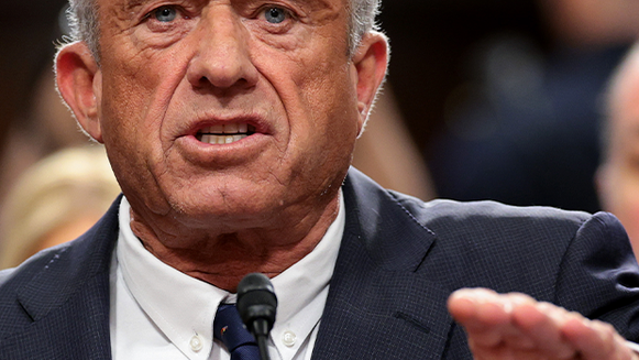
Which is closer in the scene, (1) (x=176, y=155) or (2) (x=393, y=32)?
(1) (x=176, y=155)

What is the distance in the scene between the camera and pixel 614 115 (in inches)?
258

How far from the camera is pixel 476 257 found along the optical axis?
4025mm

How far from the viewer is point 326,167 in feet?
12.9

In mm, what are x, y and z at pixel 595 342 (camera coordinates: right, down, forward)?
(260, 153, 2927)

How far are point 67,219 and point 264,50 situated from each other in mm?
2148

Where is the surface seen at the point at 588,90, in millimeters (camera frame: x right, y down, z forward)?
(678, -224, 7820)

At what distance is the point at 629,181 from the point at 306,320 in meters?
2.35

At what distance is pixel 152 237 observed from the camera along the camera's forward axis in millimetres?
4177

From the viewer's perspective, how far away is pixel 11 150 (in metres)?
8.17

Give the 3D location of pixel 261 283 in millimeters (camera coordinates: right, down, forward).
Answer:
(-66, 118, 3528)

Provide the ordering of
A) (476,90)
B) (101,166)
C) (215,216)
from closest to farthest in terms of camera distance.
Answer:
(215,216) < (101,166) < (476,90)

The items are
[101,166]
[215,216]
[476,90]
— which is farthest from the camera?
[476,90]

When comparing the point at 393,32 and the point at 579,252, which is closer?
the point at 579,252

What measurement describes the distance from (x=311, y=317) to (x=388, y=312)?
153mm

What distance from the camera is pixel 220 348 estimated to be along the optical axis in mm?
4032

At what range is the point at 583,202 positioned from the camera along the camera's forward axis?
24.5 feet

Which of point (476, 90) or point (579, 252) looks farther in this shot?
point (476, 90)

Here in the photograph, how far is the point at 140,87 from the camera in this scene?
12.8ft

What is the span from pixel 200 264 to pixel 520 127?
12.1ft

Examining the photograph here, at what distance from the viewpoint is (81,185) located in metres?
6.07

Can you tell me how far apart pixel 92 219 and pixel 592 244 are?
6.95 ft

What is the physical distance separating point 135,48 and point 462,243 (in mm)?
513
